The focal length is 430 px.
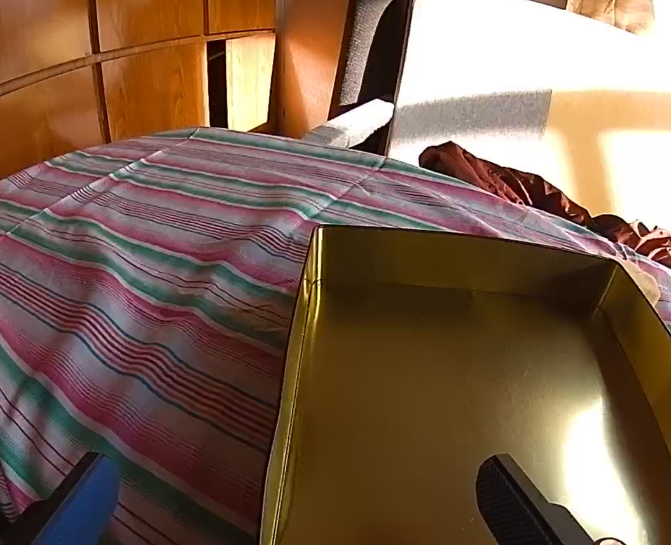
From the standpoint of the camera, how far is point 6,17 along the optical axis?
488 millimetres

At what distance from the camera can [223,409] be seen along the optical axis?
24.4 cm

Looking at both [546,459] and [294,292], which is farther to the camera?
[294,292]

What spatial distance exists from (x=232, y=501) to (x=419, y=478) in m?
0.10

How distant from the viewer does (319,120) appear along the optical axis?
4.702 ft

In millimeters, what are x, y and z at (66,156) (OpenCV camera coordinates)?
(-462, -220, 630)

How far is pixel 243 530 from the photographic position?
0.18 m

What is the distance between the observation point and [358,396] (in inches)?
10.28

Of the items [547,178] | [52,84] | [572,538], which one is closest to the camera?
[572,538]

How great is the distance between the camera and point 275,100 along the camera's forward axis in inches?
57.33

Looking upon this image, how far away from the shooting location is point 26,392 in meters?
0.23

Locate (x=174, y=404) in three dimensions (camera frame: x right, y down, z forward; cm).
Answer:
(-9.9, 8.0, 24.2)

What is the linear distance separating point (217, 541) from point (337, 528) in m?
0.06

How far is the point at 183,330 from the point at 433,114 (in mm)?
927

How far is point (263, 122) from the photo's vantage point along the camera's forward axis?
139.4 centimetres

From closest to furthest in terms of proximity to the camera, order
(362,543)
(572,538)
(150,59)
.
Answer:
(572,538), (362,543), (150,59)

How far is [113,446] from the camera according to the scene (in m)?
0.21

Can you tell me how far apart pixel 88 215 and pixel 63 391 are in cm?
28.2

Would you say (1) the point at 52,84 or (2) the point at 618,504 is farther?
(1) the point at 52,84

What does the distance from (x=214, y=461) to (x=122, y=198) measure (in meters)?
0.40

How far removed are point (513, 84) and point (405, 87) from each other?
27.6cm

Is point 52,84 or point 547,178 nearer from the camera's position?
point 52,84

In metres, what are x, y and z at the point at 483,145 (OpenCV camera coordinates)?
(0.369, -0.321, 0.996)
